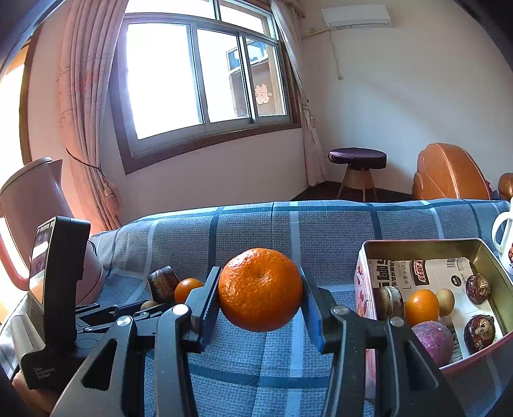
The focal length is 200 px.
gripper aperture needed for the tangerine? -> 0.043 meters
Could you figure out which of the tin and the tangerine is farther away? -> The tin
